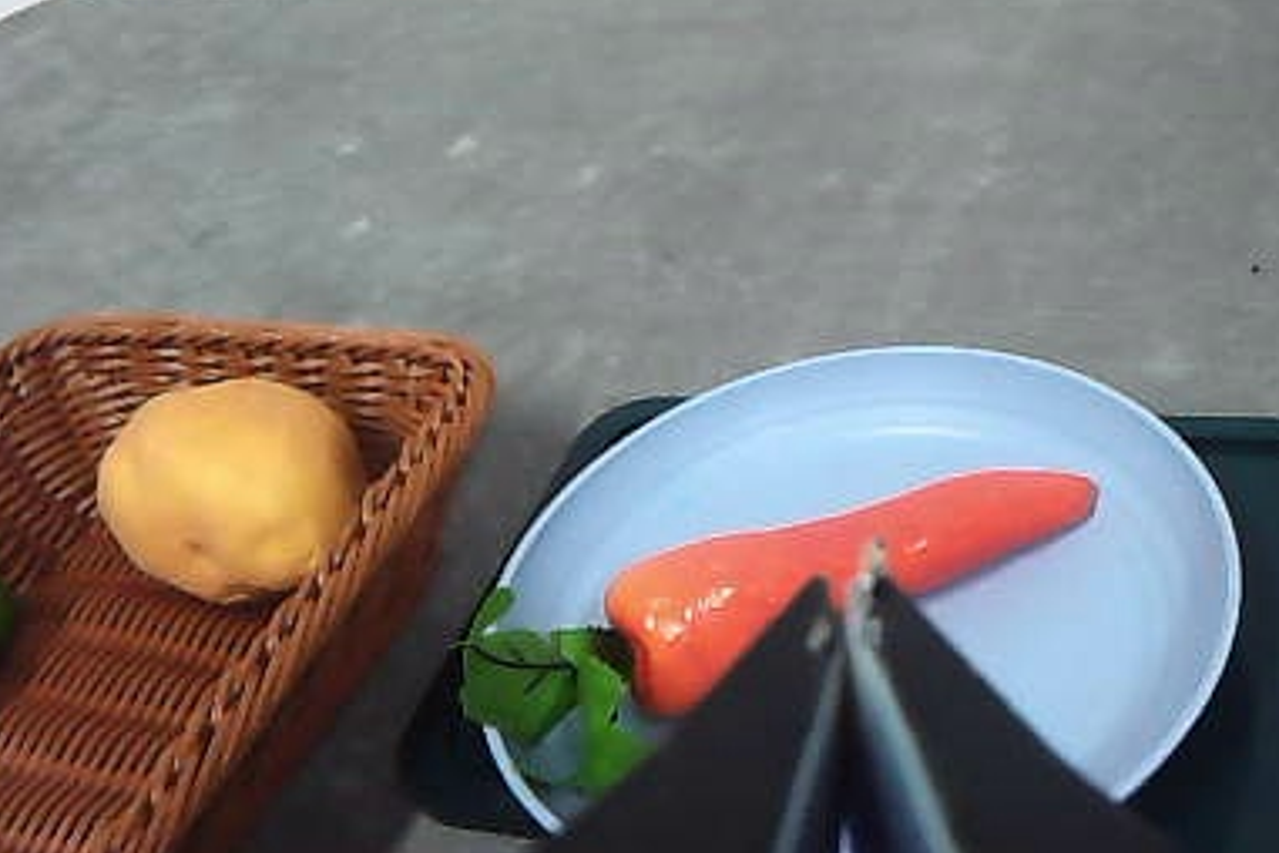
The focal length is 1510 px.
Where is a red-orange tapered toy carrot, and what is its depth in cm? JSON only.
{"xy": [837, 549], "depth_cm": 39.6}
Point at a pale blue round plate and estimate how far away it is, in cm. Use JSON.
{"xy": [1156, 599], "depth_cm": 39.4}
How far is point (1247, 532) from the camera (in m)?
0.418
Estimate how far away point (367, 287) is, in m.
0.612
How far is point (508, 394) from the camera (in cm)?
53.7
